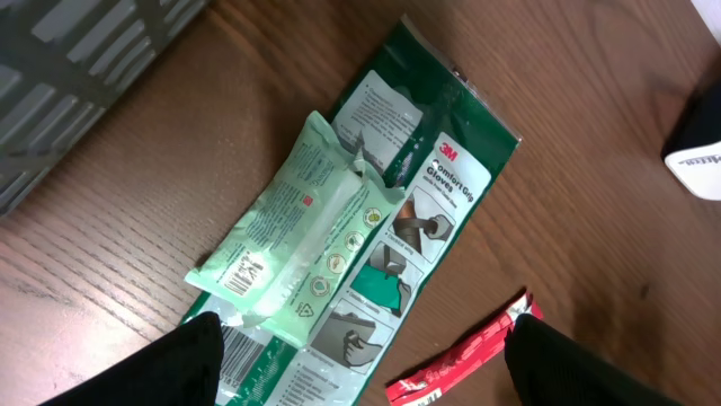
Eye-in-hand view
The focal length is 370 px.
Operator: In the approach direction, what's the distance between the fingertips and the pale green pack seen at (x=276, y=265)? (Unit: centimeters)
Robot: 10.8 cm
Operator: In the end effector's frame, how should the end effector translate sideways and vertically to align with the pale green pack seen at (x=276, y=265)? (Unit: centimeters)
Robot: left by 5.1 cm, down by 5.7 cm
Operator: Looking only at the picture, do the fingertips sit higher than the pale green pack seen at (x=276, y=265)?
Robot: no
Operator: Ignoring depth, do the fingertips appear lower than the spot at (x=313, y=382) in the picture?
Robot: no
